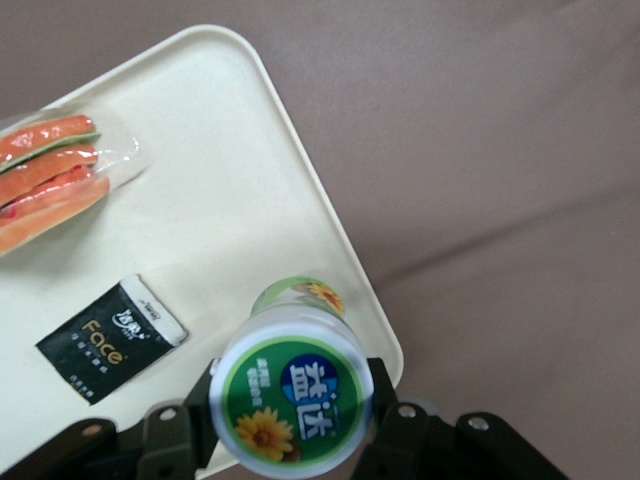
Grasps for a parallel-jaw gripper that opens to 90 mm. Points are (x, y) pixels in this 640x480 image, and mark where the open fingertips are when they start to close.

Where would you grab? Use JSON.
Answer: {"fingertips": [[82, 290], [156, 376]]}

